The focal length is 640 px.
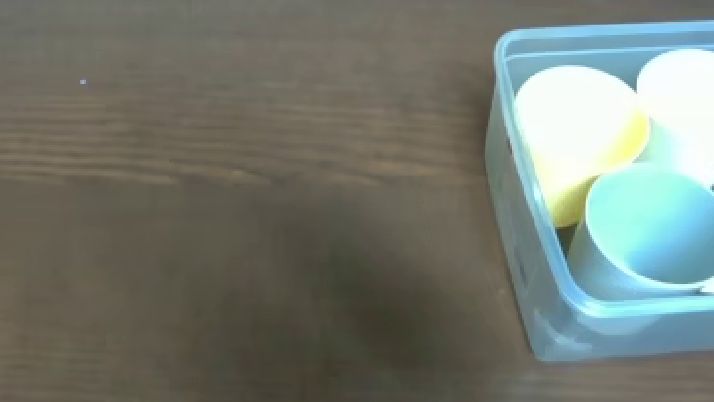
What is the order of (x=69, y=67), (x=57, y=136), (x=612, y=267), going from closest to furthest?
(x=612, y=267) < (x=57, y=136) < (x=69, y=67)

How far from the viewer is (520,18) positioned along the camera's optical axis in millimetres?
538

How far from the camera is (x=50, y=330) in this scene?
0.374m

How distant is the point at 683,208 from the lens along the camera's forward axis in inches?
13.57

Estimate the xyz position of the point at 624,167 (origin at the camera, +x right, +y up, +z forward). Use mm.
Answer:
(143, 18, 339)

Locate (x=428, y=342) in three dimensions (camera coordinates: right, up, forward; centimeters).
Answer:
(4.3, -8.4, 37.6)

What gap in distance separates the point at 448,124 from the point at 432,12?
123 millimetres

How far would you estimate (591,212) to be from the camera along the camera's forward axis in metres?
0.336

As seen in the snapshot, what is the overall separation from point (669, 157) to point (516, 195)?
98 mm

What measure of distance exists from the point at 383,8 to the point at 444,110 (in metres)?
0.120

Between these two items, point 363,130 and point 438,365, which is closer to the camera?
point 438,365

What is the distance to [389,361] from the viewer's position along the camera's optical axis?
369mm

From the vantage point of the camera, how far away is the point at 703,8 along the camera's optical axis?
0.551 meters

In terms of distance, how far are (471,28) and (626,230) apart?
238 millimetres

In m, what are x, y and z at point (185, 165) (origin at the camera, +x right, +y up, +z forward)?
(-0.119, 0.024, 0.445)

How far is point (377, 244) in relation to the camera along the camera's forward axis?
0.413m

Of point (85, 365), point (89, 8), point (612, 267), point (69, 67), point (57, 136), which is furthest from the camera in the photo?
point (89, 8)

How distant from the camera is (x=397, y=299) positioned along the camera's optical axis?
1.285ft

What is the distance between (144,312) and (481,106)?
0.917ft

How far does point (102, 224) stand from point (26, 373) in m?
0.103

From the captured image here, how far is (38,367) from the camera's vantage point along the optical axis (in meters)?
0.362

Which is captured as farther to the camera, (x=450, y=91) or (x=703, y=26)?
(x=450, y=91)

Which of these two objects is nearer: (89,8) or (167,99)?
(167,99)
